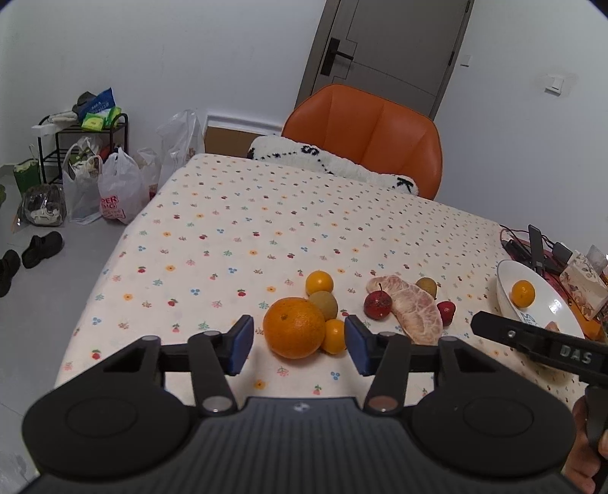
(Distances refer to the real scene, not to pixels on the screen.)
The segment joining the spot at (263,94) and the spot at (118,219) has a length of 104.1 cm.
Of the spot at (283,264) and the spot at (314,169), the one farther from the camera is the spot at (314,169).
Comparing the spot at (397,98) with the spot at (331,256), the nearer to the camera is the spot at (331,256).
